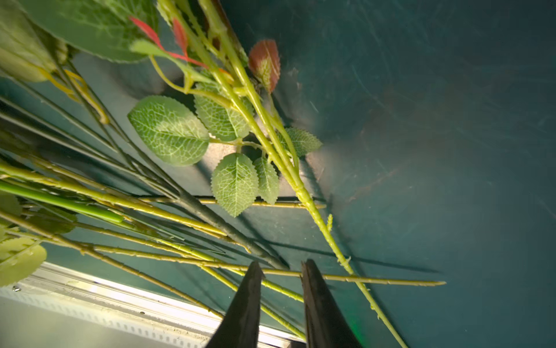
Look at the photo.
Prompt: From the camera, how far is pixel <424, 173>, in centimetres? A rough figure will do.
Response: 13 centimetres.

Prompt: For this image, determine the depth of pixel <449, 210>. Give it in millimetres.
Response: Its depth is about 140 millimetres.

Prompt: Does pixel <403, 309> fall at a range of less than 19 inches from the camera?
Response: Yes.

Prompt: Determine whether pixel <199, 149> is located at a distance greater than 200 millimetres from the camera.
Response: No.

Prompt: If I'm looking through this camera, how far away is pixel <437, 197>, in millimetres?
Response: Approximately 136 millimetres.

